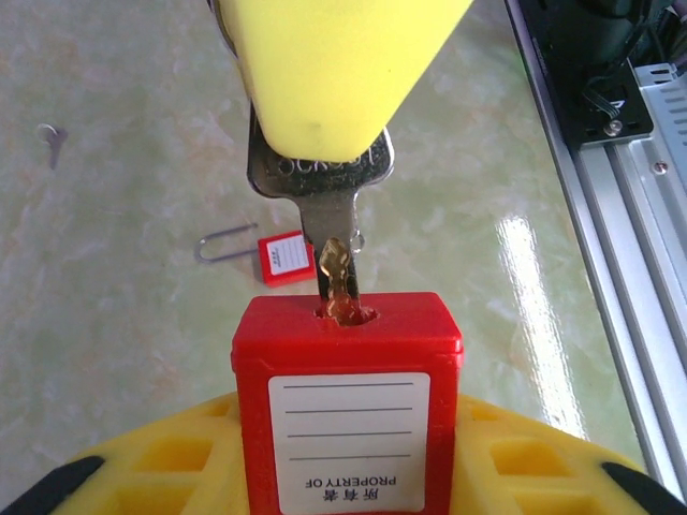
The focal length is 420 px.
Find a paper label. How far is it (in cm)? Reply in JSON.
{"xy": [349, 431], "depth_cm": 7.1}
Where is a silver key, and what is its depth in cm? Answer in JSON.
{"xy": [323, 188], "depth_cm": 6.9}
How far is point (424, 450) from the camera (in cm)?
7.2
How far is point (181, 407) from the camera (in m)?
0.33
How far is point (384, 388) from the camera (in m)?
0.07
